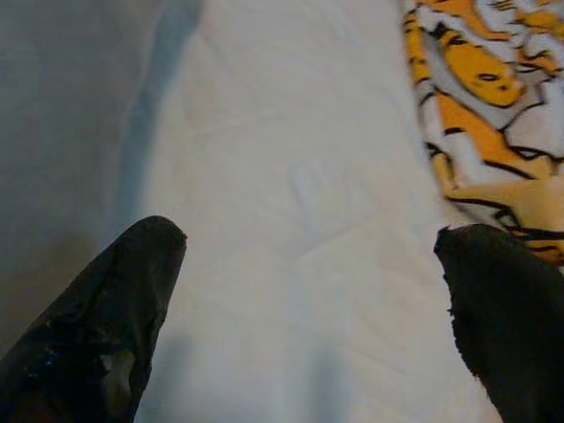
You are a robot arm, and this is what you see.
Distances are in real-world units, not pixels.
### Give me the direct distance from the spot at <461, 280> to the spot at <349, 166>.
About 22.1 cm.

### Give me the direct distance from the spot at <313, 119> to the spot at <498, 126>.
About 20.3 cm.

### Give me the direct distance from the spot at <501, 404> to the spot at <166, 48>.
About 32.7 cm.

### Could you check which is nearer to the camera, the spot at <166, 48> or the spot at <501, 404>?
The spot at <501, 404>.

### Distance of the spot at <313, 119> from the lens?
About 32.4 cm.

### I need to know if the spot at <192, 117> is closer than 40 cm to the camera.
Yes.

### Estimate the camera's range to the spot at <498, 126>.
About 39.0 cm.

